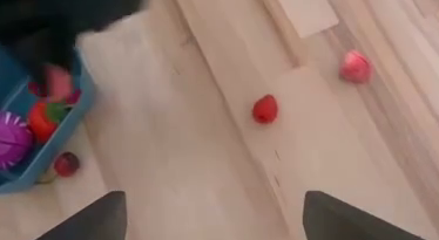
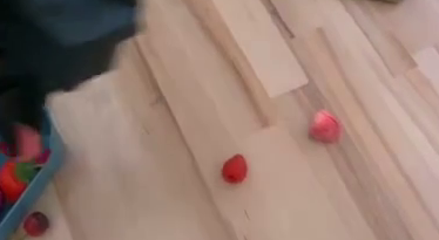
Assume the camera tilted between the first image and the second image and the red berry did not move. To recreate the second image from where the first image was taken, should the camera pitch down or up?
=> Up
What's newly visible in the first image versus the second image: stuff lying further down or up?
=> Down
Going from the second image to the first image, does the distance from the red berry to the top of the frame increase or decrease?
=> Decrease
